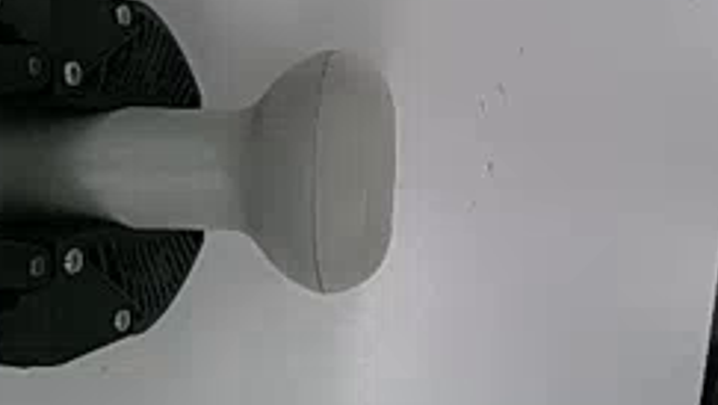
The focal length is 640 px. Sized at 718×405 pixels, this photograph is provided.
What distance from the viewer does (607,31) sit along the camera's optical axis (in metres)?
0.319

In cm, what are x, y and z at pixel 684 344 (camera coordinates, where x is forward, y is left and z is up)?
(40.1, -20.7, -9.1)

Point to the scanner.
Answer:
(338, 172)

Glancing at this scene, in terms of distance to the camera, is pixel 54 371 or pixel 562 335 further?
pixel 562 335

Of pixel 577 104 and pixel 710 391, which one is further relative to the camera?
pixel 710 391

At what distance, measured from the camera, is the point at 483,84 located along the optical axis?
0.283m

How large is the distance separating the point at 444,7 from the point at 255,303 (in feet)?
0.468

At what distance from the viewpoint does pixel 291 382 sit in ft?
0.846

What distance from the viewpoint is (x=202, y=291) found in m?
0.233

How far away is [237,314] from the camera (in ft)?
0.793

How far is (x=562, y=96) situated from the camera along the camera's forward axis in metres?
0.310

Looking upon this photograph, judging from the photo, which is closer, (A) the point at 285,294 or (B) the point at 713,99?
(A) the point at 285,294

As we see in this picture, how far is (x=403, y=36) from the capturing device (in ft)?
0.846

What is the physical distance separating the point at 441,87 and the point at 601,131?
0.109 metres

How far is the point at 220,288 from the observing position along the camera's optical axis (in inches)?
9.30

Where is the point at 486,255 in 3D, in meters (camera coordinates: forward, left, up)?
(0.301, -0.060, -0.025)

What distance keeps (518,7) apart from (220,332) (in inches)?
7.48

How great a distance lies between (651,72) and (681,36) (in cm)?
3.3
